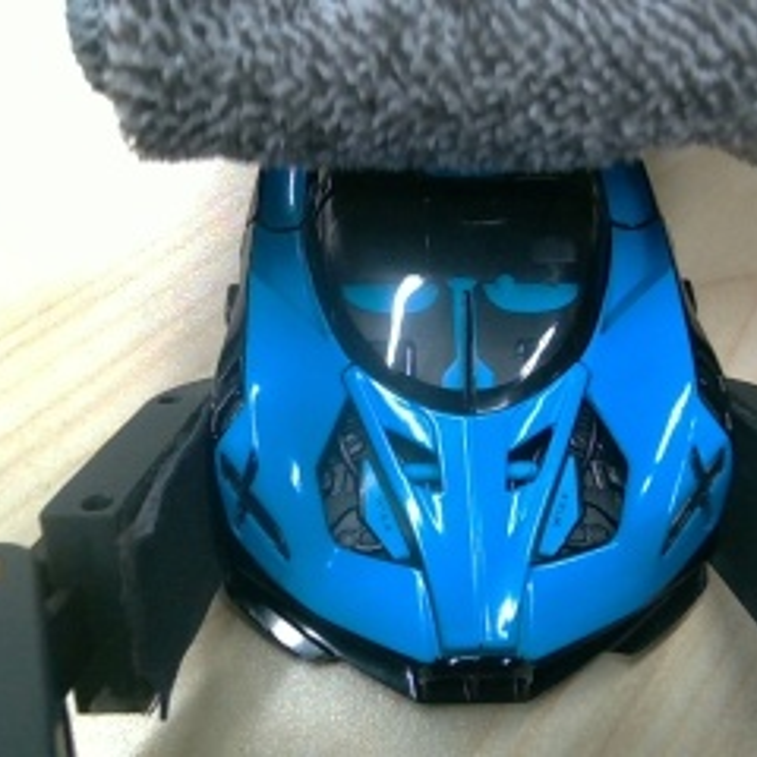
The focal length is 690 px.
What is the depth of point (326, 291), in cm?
8.6
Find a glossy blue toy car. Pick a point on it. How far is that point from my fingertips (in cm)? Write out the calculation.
Where the fingertips would meet: at (456, 424), depth ≈ 11.4 cm
Glossy blue toy car: at (474, 452), depth ≈ 7.7 cm
Forward = object depth − fingertip depth = 7.7 − 11.4 = -3.7 cm
Right of the fingertips ≈ -0.1 cm
Down from the fingertips ≈ 0.1 cm
Distance = √(forward² + right² + down²) = √((-3.7)² + (-0.1)² + 0.1²) = 3.7 cm
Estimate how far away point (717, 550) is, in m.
0.087
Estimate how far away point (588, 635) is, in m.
0.079
